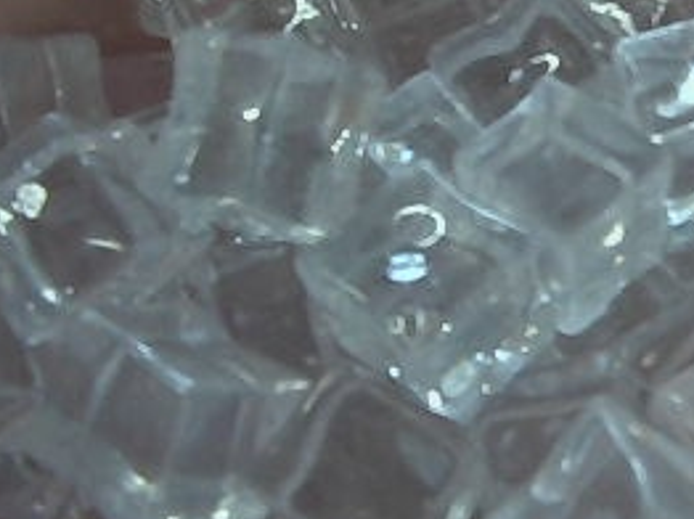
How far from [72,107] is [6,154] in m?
0.015

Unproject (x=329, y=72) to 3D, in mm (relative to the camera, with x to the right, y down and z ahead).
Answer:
(-2, -27, 179)

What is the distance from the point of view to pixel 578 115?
190 mm

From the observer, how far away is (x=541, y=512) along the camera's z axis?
14.3 cm

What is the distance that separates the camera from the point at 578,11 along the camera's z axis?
0.714 ft

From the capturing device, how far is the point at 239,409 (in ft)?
0.531

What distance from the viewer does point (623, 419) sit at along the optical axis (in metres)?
0.144

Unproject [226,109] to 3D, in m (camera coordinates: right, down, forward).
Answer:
(-0.017, -0.022, 0.181)

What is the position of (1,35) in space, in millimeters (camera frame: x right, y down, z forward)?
(-56, -37, 210)

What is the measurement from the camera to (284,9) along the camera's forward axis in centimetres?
22.0

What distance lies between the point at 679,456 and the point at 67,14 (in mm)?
136

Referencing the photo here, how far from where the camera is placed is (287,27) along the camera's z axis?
0.717ft

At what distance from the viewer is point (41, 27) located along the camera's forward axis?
21.8 cm

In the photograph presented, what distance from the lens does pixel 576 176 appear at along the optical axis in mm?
173
